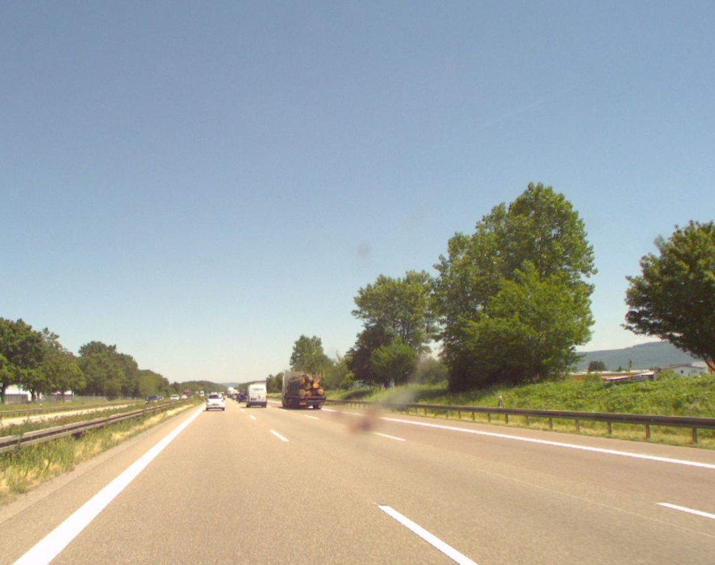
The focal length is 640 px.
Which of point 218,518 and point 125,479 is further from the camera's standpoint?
point 125,479

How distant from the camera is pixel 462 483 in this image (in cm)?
1096

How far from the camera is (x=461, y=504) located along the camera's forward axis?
892cm

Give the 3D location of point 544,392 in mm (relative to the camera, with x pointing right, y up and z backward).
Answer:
(9569, -6084, -37621)

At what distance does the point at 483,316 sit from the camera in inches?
2126

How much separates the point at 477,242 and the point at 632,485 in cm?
4416

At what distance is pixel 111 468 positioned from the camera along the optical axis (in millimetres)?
12352

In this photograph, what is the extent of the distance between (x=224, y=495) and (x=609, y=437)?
17027 mm

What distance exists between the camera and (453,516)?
8.01 m

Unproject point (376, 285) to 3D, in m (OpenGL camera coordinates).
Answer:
(1.45, -0.57, -82.84)

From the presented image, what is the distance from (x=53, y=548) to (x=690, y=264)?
105 feet

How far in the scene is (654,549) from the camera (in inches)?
261

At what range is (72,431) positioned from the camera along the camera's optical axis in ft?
53.4

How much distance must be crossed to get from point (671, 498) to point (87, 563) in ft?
26.9

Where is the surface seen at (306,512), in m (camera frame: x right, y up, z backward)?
(-0.65, -2.84, -7.81)

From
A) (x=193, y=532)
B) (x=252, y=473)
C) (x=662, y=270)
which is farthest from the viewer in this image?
(x=662, y=270)

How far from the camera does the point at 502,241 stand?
179ft

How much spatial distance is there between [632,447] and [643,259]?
18.6 meters

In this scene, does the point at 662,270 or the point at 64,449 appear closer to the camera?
the point at 64,449

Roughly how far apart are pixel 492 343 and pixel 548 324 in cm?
404

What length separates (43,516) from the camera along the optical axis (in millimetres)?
7146

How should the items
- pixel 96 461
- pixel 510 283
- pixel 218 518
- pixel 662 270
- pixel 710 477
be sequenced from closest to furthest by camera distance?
pixel 218 518, pixel 710 477, pixel 96 461, pixel 662 270, pixel 510 283

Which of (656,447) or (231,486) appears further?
(656,447)
